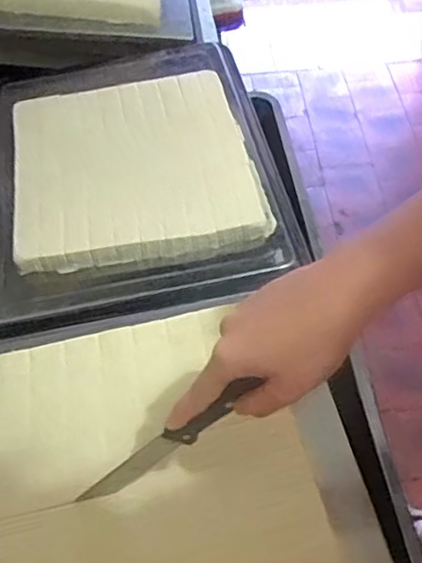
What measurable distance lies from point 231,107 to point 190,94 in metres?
0.073

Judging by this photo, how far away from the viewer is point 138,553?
0.453 metres

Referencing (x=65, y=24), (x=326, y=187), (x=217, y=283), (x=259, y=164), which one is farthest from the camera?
(x=326, y=187)

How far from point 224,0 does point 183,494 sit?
3.933 ft

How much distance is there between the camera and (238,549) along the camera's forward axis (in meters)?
0.443

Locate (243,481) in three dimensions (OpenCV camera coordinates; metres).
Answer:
(0.026, 0.158, 0.476)

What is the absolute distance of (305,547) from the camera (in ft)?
1.422

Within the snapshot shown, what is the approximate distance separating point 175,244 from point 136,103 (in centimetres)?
29.9

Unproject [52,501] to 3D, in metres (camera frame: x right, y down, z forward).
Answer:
(-0.125, 0.174, 0.484)

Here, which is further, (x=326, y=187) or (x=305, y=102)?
(x=305, y=102)

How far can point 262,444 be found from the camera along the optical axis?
0.490 m

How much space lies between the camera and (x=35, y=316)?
0.681m

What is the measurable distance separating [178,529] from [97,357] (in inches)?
6.85

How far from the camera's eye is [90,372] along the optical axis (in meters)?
0.552

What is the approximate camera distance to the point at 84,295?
69.3 cm

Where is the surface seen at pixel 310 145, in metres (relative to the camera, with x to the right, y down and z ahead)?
(0.312, -0.423, 1.878)

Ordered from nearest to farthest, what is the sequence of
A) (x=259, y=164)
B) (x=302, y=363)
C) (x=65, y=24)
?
(x=302, y=363) < (x=259, y=164) < (x=65, y=24)

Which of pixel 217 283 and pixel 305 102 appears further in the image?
pixel 305 102

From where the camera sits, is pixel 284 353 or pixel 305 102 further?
pixel 305 102

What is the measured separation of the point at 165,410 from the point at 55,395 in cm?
10.2

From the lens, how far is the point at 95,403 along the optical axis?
536 mm

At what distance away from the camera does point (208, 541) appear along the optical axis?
45.1 centimetres

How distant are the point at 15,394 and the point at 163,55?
621 mm
